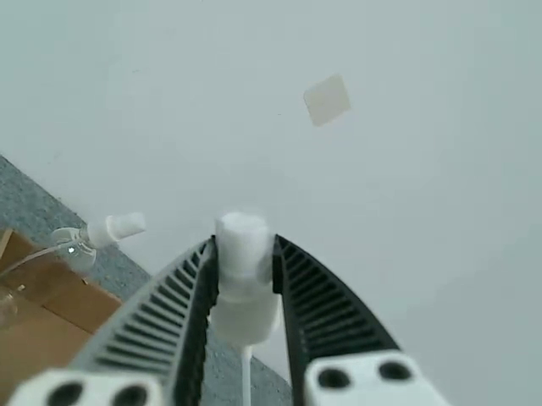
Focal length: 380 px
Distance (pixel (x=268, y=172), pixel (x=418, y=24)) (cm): 24.7
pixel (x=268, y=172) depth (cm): 50.0
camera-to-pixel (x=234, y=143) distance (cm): 47.1
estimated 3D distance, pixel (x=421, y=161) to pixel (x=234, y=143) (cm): 25.9
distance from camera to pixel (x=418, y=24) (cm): 44.9
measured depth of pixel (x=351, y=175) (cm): 52.2
